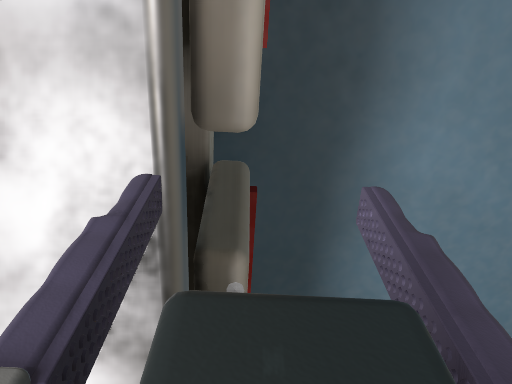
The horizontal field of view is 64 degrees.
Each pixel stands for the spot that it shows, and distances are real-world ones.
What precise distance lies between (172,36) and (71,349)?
227 millimetres

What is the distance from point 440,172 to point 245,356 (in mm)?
1396

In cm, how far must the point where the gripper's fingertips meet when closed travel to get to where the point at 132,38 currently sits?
15.6

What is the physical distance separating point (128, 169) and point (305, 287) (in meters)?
1.307

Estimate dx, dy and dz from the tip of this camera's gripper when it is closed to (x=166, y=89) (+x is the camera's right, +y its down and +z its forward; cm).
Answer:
(-6.3, -7.3, 11.0)

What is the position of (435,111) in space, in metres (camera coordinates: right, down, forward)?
(0.531, -0.238, 1.210)

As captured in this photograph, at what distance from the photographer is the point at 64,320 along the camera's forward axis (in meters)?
0.088

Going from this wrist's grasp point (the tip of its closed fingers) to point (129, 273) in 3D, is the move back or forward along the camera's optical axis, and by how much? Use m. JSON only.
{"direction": "back", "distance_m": 0.044}

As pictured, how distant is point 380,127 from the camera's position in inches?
48.49

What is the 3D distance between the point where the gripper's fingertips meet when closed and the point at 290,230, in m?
1.246

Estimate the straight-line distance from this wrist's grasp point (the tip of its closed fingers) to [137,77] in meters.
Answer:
0.151

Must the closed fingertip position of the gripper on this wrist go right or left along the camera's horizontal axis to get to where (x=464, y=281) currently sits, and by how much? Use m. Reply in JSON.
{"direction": "right", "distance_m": 0.054}

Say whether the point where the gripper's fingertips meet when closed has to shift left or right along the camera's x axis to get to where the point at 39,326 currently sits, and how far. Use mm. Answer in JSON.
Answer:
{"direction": "left", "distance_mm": 47}

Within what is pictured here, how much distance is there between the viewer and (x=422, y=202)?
4.448 ft

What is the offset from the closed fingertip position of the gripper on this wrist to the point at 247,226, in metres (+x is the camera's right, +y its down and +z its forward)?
(-0.014, 0.045, 0.397)

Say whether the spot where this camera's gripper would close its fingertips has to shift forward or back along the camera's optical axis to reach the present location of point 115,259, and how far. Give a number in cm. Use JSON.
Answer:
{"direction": "back", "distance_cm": 5.8}

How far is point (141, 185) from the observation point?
0.152 meters

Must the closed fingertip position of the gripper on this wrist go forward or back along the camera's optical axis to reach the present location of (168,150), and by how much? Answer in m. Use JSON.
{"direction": "forward", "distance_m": 0.130}

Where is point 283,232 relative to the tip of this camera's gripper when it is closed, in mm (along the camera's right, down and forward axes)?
(92, 136, 1237)

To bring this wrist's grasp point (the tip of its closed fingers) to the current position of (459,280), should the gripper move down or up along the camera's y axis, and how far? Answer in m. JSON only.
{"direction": "down", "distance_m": 0.021}
